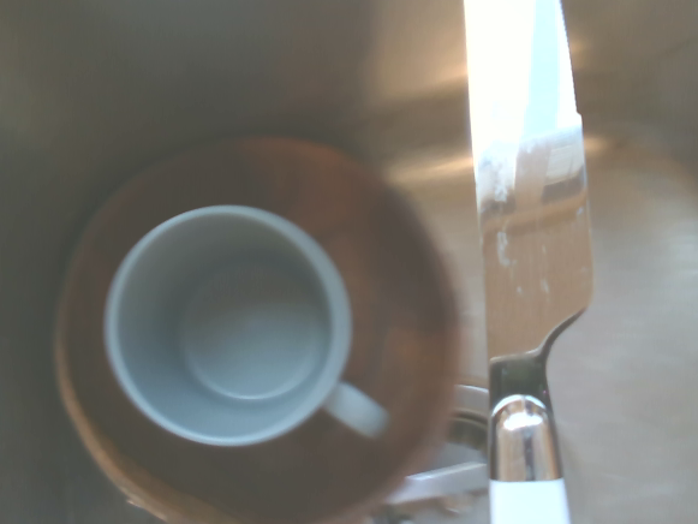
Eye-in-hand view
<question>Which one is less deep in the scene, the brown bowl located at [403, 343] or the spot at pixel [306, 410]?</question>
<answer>The spot at pixel [306, 410].</answer>
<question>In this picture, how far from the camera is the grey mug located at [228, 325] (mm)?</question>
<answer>Depth: 348 mm.</answer>
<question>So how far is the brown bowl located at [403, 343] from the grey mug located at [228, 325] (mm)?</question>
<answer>Approximately 83 mm.</answer>
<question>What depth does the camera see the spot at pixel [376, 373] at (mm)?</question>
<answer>The spot at pixel [376, 373] sits about 348 mm away.</answer>
